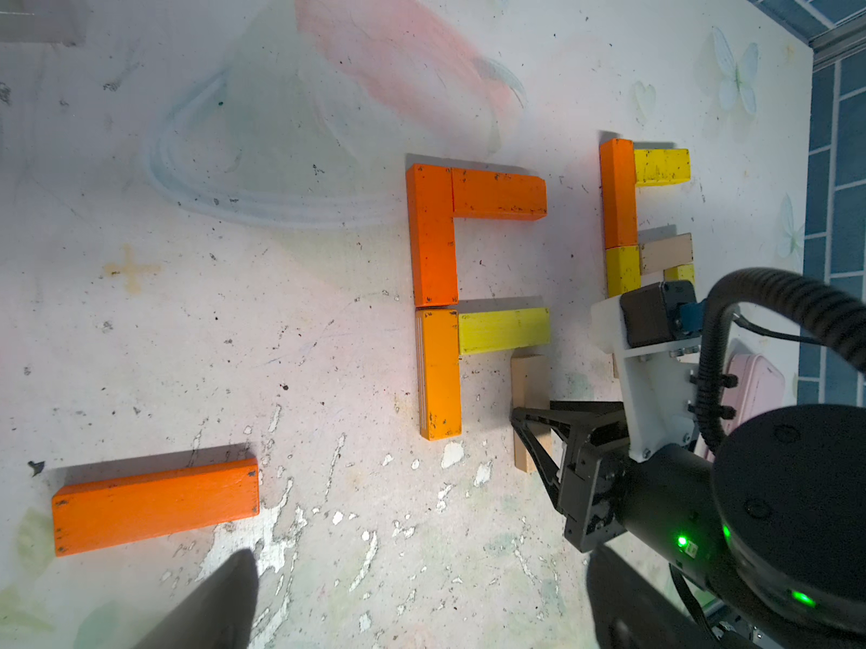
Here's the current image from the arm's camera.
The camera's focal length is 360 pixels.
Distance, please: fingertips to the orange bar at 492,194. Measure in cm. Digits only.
23.9
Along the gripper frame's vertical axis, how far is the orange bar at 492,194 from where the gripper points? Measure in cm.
up by 6.1
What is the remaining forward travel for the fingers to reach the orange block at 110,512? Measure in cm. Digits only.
6.4
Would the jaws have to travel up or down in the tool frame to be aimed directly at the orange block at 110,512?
down
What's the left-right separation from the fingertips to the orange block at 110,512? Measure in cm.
left by 15.4
